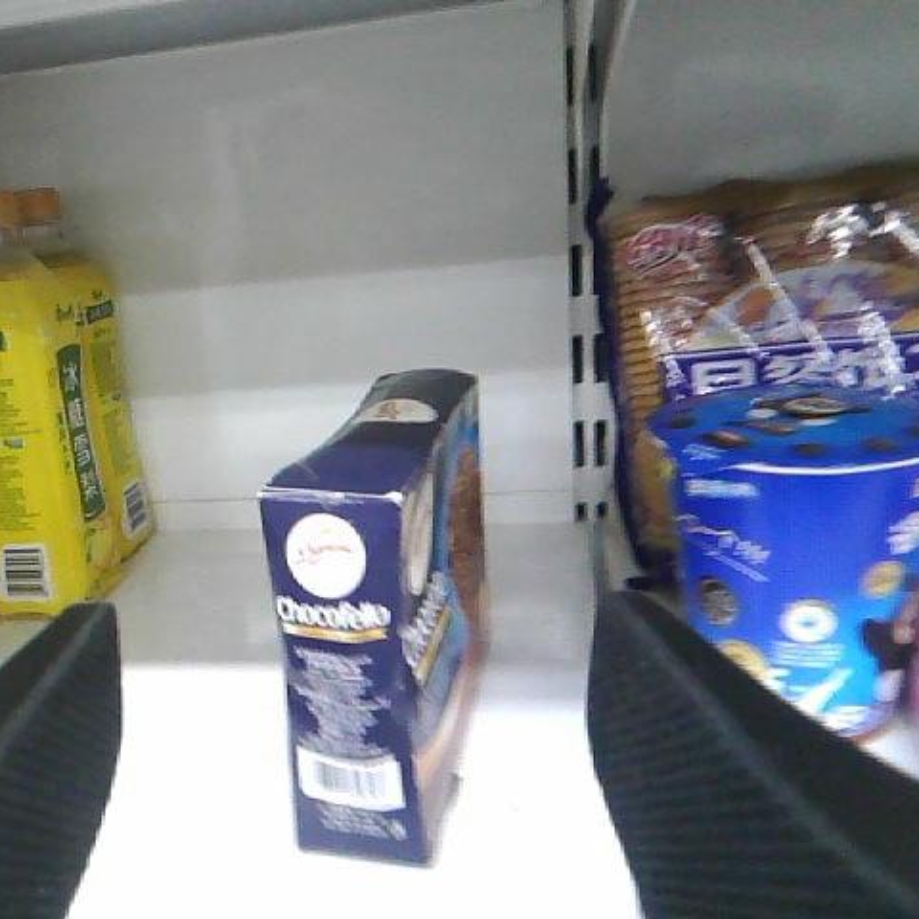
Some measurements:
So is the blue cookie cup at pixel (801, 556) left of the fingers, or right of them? right
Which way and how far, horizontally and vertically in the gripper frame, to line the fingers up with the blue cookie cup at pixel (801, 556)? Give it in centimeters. 14.0 to the right, then 7.1 down
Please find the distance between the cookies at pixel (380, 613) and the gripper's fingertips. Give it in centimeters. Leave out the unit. 14.1
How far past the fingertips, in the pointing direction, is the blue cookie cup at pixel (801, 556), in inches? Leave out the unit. 6.2
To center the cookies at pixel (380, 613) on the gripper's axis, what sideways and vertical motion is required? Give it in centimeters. 0.9 to the right, then 6.9 down
